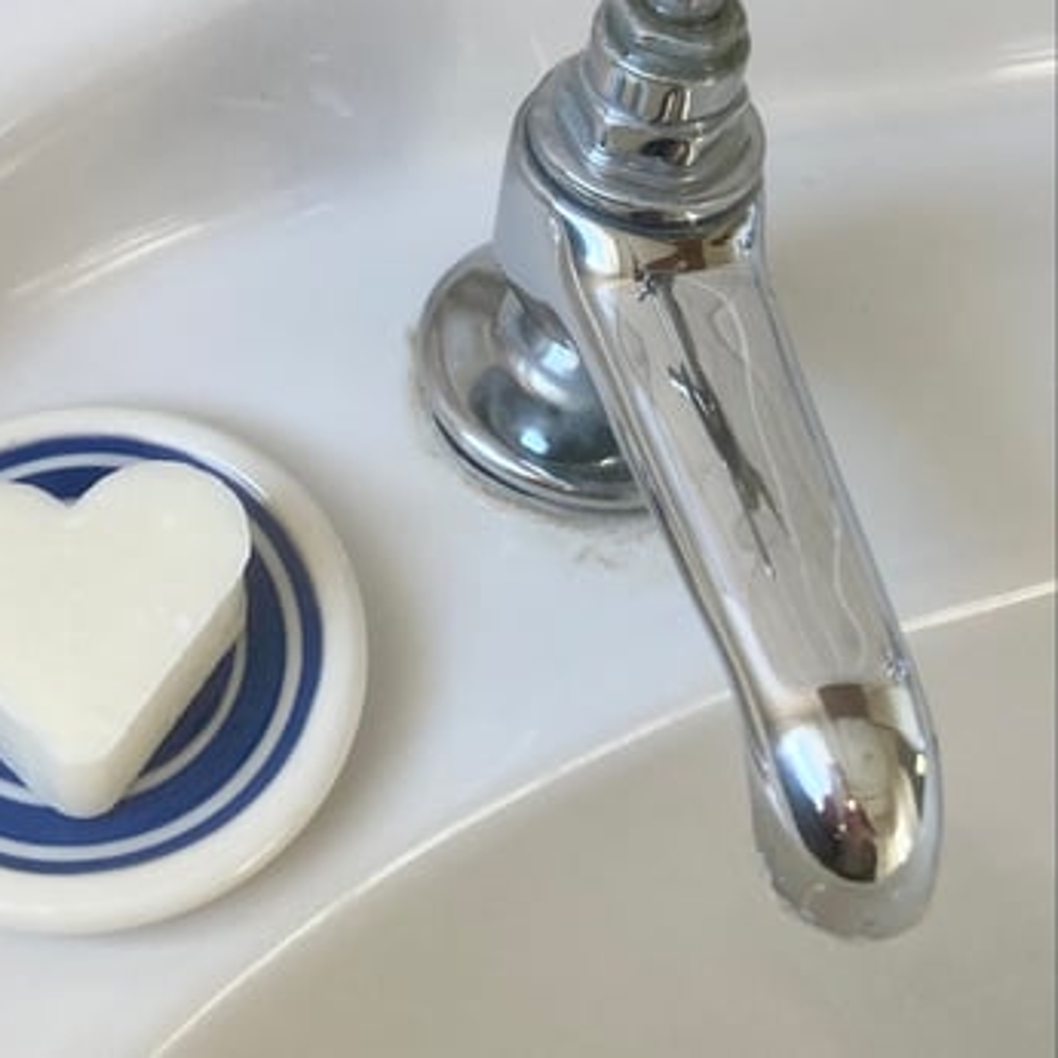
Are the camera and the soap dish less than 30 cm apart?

no

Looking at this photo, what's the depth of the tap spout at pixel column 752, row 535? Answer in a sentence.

It's about 44.6 cm away.

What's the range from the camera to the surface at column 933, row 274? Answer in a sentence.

It's 56.8 cm away.

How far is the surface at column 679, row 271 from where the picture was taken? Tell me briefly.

Looks like 47.0 cm.

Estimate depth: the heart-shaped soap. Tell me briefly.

Around 45.7 cm.

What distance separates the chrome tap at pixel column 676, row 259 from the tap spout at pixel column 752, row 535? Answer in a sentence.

I'd say 4.9 cm.

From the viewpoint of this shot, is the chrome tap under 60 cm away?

yes

